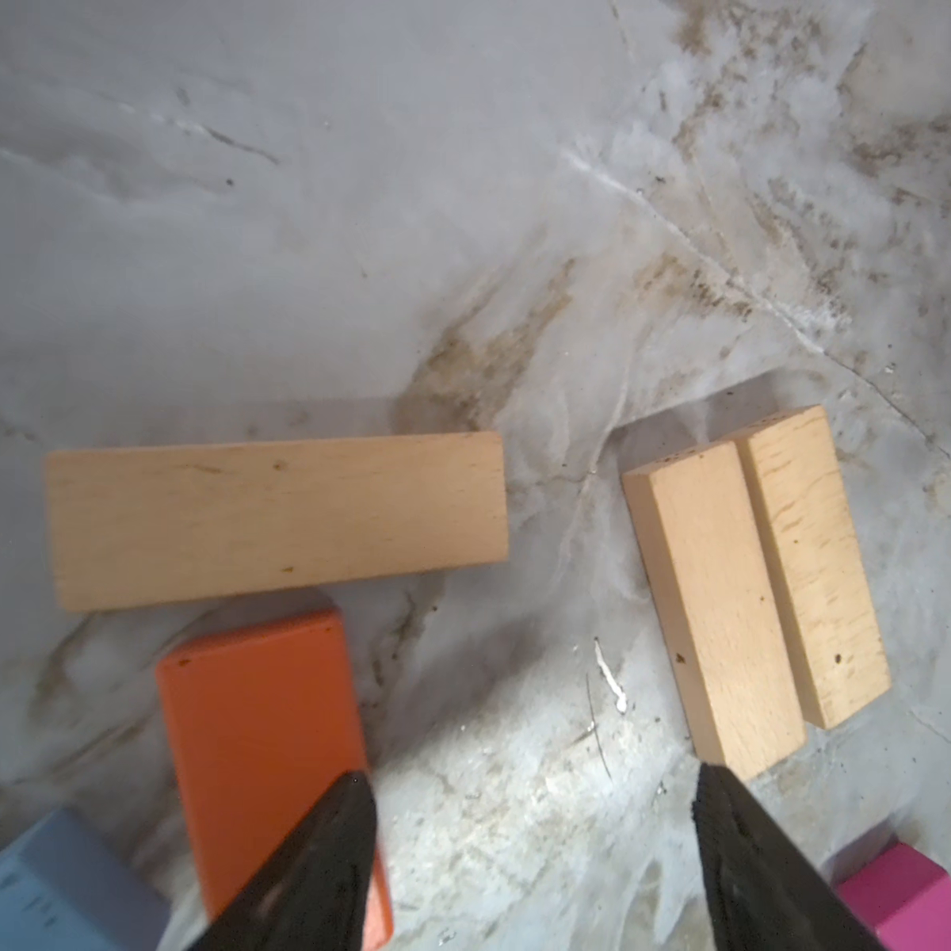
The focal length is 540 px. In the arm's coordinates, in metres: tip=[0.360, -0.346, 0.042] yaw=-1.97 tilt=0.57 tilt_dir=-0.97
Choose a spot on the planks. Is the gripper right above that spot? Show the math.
Planks: pixel (755, 576)
Spot straight below the gripper: (489, 735)
Error right in the image: about 0.062 m
Error up in the image: about 0.033 m
Image right, in the arm's axes = (cos(yaw), sin(yaw)) = (cos(-1.97), sin(-1.97)) = (-0.389, -0.921)
Image up, in the arm's axes = (-sin(yaw), cos(yaw)) = (0.921, -0.389)
Move = error right * image right + error up * image up = 0.062 * (-0.389, -0.921) + 0.033 * (0.921, -0.389) = (0.006, -0.070) m
New position = tip + move = (0.360, -0.346) + (0.006, -0.070) = (0.366, -0.416) m
Distance to move = sqrt(0.006^2 + (-0.070)^2) = 0.070 m
Lined up (within 0.02 m)? 0.070 >= 0.02, so no
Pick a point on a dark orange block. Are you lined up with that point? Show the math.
Dark orange block: pixel (264, 758)
Spot straight below the gripper: (489, 735)
Error right in the image: about -0.045 m
Error up in the image: about 0.007 m (measured parallel to the ground, though from here the point appears below the landing spot)
Image right, in the arm's axes = (cos(yaw), sin(yaw)) = (cos(-1.97), sin(-1.97)) = (-0.389, -0.921)
Image up, in the arm's axes = (-sin(yaw), cos(yaw)) = (0.921, -0.389)
Move = error right * image right + error up * image up = -0.045 * (-0.389, -0.921) + 0.007 * (0.921, -0.389) = (0.024, 0.039) m
New position = tip + move = (0.360, -0.346) + (0.024, 0.039) = (0.384, -0.307) m
Distance to move = sqrt(0.024^2 + 0.039^2) = 0.046 m
Lined up (within 0.02 m)? 0.046 >= 0.02, so no
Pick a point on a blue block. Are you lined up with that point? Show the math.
Blue block: pixel (34, 889)
Spot straight below the gripper: (489, 735)
Error right in the image: about -0.078 m
Error up in the image: about -0.007 m
Image right, in the arm's axes = (cos(yaw), sin(yaw)) = (cos(-1.97), sin(-1.97)) = (-0.389, -0.921)
Image up, in the arm's axes = (-sin(yaw), cos(yaw)) = (0.921, -0.389)
Move = error right * image right + error up * image up = -0.078 * (-0.389, -0.921) + (-0.007) * (0.921, -0.389) = (0.024, 0.075) m
New position = tip + move = (0.360, -0.346) + (0.024, 0.075) = (0.384, -0.271) m
Distance to move = sqrt(0.024^2 + 0.075^2) = 0.079 m
Lined up (within 0.02 m)? 0.079 >= 0.02, so no
